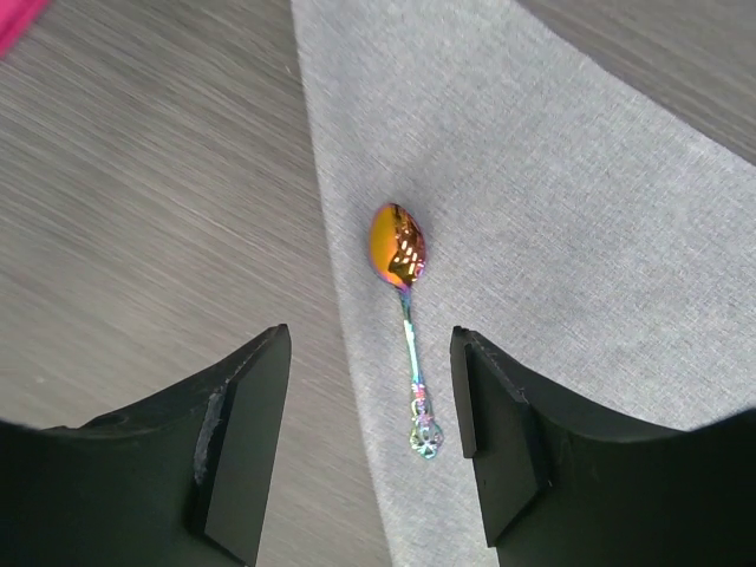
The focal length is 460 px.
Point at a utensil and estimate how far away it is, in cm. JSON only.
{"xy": [397, 245], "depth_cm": 26.4}
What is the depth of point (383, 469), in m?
0.303
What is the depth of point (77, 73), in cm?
28.5
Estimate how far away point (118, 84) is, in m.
0.284
